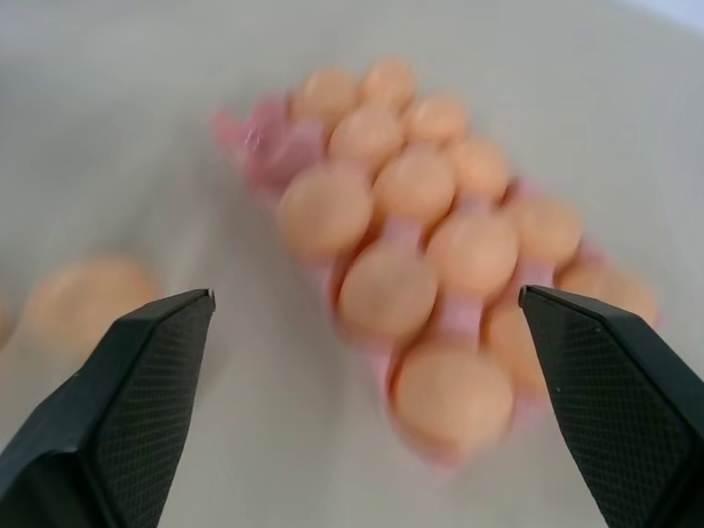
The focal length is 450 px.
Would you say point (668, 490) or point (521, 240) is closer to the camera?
point (668, 490)

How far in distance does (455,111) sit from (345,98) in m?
0.069

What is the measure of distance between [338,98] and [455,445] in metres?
0.213

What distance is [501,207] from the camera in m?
0.248

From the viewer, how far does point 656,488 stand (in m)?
0.061

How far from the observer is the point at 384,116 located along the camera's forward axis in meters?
0.257

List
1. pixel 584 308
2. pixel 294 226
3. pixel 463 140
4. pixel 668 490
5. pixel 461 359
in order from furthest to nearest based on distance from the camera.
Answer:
pixel 463 140
pixel 294 226
pixel 461 359
pixel 584 308
pixel 668 490

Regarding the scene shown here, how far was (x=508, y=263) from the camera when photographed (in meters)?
0.210

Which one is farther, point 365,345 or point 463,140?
point 463,140

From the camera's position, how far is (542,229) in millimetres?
227

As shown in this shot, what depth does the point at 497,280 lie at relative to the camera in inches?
8.25

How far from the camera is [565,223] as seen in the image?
9.05 inches

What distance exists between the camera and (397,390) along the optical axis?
180 mm

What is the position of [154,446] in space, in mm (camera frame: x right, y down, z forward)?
(-30, 28, 69)

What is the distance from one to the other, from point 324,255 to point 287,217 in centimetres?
2.5

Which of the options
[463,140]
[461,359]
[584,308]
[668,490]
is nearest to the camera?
[668,490]

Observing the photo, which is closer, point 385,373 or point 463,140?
point 385,373

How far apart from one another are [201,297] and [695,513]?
0.087 meters

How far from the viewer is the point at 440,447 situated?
16.8 centimetres

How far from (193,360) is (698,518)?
0.083 meters

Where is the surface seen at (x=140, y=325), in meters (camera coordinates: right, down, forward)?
(-0.034, 0.010, 0.072)

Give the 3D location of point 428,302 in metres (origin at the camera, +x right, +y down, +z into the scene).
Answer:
(0.032, 0.016, 0.193)

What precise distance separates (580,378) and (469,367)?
9.7 cm
